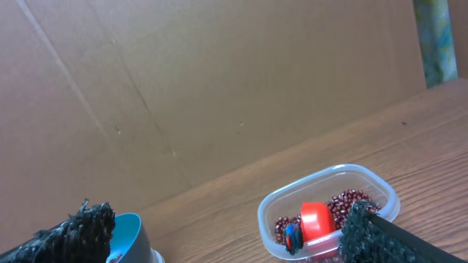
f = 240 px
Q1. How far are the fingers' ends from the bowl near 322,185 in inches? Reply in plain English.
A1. The bowl near 322,185 is located 11.1 inches from the end effector's fingertips.

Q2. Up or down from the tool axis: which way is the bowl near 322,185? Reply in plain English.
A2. To aim directly at the bowl near 322,185, the end effector must shift, in its own frame, down.

